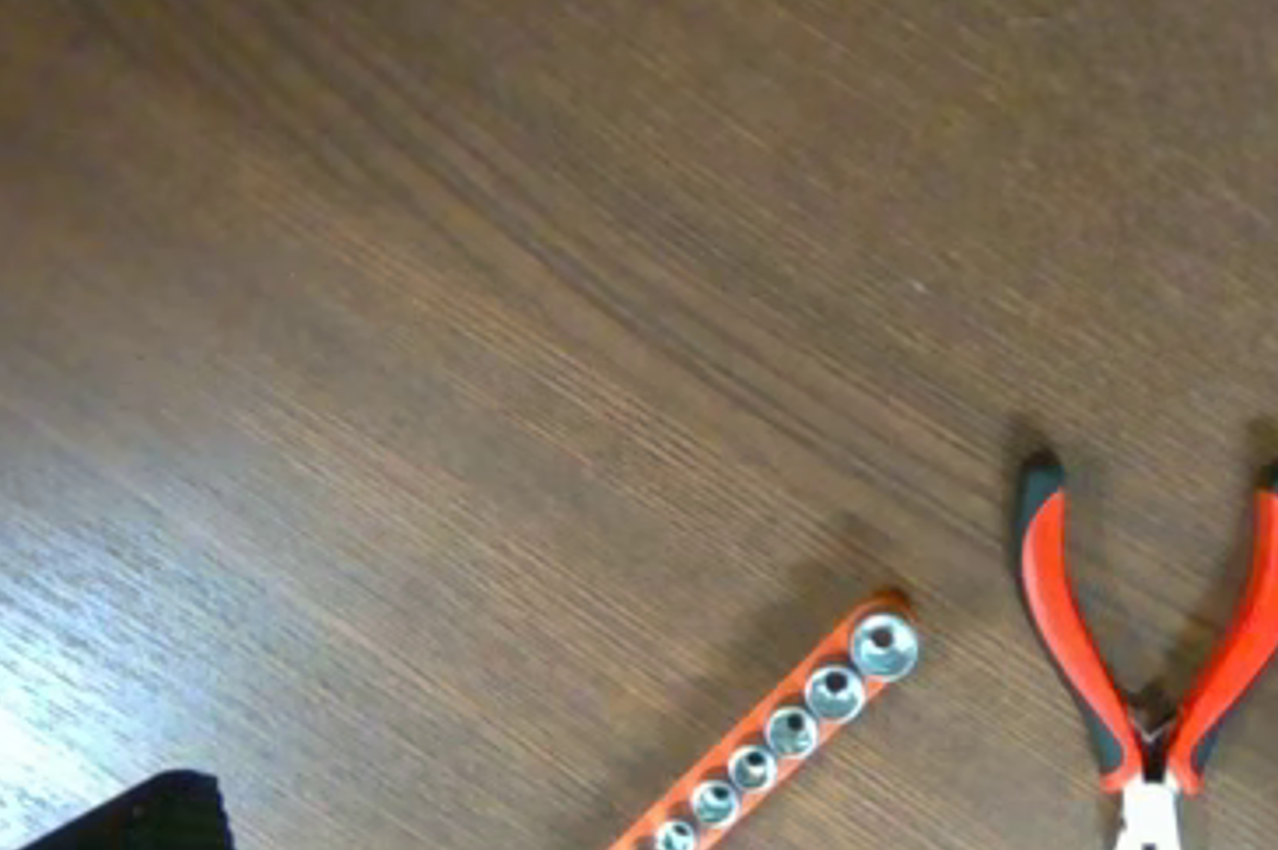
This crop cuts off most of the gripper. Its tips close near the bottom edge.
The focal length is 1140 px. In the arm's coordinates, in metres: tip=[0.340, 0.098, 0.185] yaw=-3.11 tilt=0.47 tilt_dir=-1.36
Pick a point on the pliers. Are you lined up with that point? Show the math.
Pliers: at (1153, 753)
Spot straight below the gripper: (844, 564)
Offset right in the image ≈ 0.076 m
Offset up in the image ≈ -0.044 m
Image right, in the arm's axes = (cos(yaw), sin(yaw)) = (cos(-3.11), sin(-3.11)) = (-1.000, -0.032)
Image up, in the arm's axes = (-sin(yaw), cos(yaw)) = (0.032, -1.000)
Move = offset right × image right + offset up × image up = 0.076 × (-1.000, -0.032) + (-0.044) × (0.032, -1.000) = (-0.077, 0.042) m
Target = tip + move = (0.340, 0.098) + (-0.077, 0.042) = (0.263, 0.140) m
Distance to move = √((-0.077)² + 0.042²) = 0.088 m
Lined up (within 0.02 m)? 0.088 ≥ 0.02, so no
